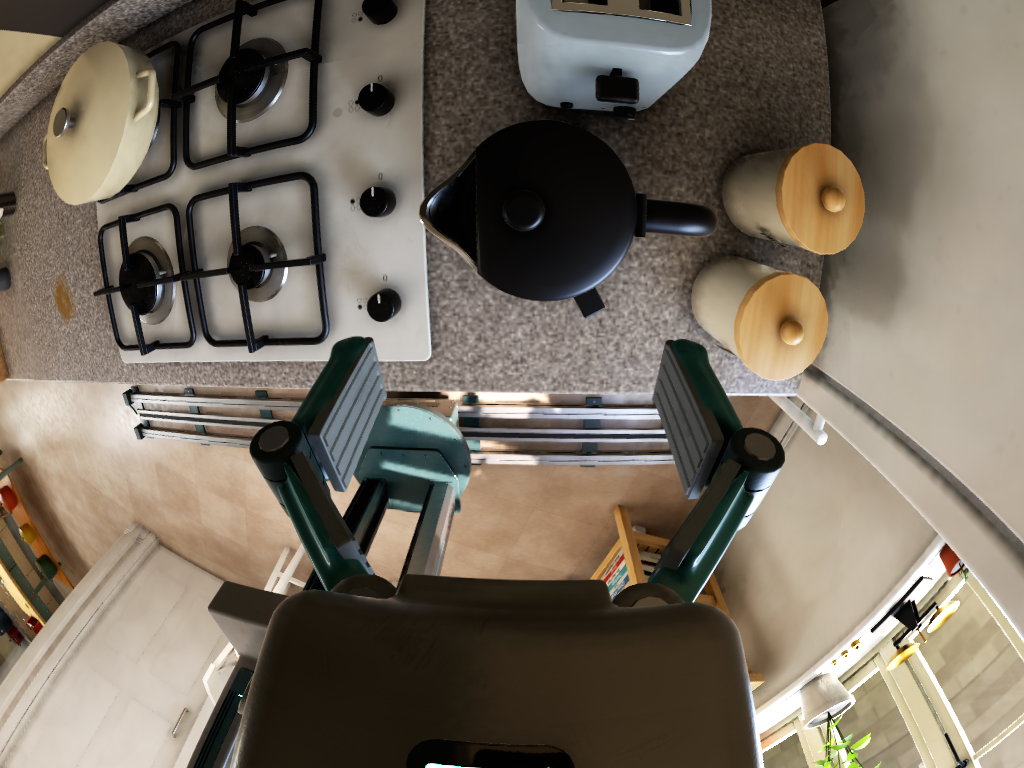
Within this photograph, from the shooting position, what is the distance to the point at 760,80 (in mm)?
367

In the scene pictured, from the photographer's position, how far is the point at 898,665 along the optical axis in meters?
0.666

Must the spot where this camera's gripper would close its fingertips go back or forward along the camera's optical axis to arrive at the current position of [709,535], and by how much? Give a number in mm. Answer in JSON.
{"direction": "back", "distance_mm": 62}

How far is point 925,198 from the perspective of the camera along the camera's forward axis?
0.279 m

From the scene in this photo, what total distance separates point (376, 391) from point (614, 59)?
293 millimetres

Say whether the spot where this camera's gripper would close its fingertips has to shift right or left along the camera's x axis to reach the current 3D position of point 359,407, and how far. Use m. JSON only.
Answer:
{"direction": "left", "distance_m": 0.047}

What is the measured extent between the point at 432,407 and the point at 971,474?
1.393 m

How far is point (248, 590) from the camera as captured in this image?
68.7 centimetres

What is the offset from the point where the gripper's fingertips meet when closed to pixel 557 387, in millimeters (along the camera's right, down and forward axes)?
(55, 8, 399)

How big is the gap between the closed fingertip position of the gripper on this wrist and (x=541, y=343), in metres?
0.381

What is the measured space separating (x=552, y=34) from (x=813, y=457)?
5.214 feet

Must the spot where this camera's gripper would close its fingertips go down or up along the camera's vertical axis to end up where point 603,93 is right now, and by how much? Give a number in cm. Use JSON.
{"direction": "up", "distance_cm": 21.4}

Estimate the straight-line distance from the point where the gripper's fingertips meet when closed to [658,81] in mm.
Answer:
308

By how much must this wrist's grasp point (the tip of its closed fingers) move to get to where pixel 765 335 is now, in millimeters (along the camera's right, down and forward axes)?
(236, -41, 220)

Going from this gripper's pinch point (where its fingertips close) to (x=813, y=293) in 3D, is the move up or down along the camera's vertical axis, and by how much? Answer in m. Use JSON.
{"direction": "up", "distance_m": 0.082}

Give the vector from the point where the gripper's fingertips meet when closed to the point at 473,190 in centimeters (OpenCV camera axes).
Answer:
(-4.2, -19.7, 28.2)

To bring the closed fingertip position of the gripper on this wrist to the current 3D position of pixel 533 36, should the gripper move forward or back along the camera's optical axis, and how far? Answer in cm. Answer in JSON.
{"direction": "forward", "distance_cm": 10.9}

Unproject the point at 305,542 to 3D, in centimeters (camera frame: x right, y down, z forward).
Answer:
(-4.4, 3.4, 8.2)

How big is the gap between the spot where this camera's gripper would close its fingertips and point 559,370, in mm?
394

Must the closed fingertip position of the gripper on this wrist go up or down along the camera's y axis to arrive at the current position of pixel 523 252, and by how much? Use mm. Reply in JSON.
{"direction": "up", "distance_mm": 77}
